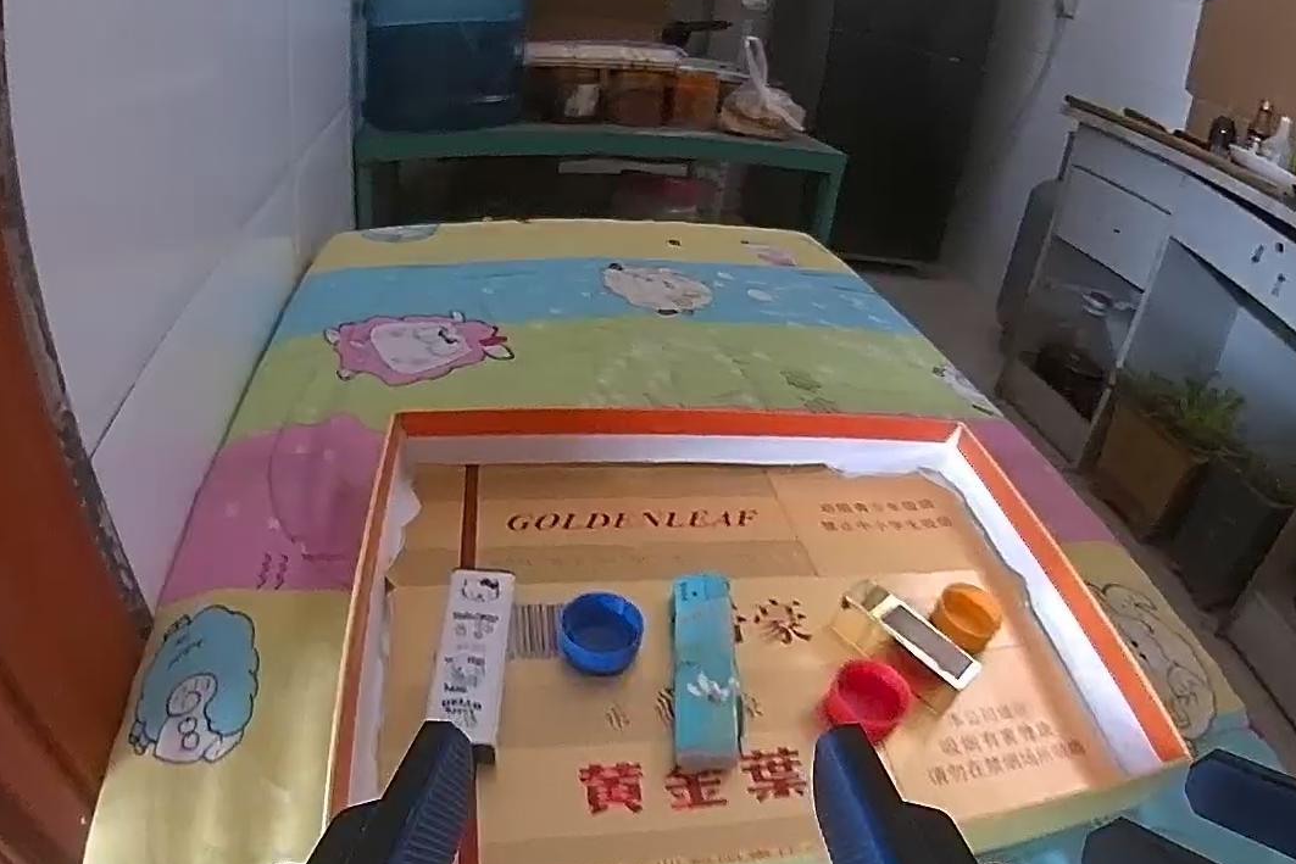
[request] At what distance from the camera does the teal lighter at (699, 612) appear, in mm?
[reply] 284
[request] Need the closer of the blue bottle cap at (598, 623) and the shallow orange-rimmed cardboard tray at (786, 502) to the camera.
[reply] blue bottle cap
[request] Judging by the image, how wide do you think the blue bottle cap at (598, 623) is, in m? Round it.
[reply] 0.03
